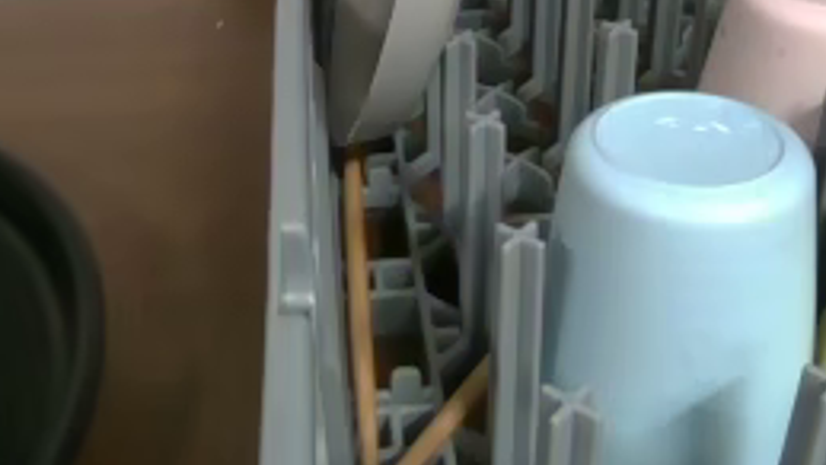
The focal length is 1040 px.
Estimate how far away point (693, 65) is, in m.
0.465
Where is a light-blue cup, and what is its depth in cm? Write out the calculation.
Location: (684, 221)
Endpoints: (550, 300), (814, 300)
Apparent size = 814 - 550 = 264 px
True size ≈ 6.1 cm
Distance = focal length * true size / apparent size = 1040 * 6.1 / 264 = 24.0 cm
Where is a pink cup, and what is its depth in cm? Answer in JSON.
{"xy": [824, 14], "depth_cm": 30.9}
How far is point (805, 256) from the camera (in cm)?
23.9
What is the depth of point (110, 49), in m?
0.558
